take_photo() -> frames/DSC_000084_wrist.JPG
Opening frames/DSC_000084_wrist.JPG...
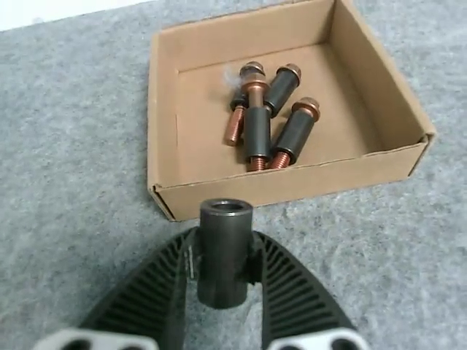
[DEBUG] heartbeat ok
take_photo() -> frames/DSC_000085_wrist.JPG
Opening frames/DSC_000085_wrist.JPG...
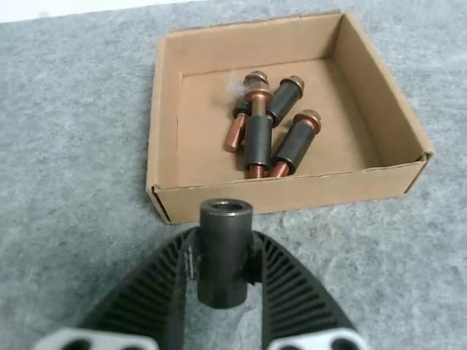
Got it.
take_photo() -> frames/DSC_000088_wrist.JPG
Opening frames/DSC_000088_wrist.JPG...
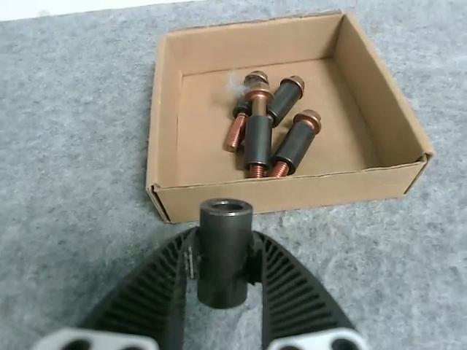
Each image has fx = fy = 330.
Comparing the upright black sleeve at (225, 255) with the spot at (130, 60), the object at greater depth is the spot at (130, 60).
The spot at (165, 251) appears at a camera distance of 109 mm.
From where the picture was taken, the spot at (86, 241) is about 203 mm away.
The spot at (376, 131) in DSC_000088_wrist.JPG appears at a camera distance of 235 mm.
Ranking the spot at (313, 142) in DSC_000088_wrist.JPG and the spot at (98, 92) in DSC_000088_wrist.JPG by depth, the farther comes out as the spot at (98, 92) in DSC_000088_wrist.JPG.
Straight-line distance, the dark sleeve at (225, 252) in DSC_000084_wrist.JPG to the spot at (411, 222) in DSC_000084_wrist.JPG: 127 mm.
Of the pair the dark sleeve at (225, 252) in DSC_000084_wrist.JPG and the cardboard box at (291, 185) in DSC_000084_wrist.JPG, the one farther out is the cardboard box.
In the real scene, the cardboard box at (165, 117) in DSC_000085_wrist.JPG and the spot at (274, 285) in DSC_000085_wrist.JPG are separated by 158 mm, point to point.
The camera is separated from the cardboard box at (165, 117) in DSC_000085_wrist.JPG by 223 mm.
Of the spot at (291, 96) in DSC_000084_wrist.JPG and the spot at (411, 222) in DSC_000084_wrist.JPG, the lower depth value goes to the spot at (411, 222) in DSC_000084_wrist.JPG.
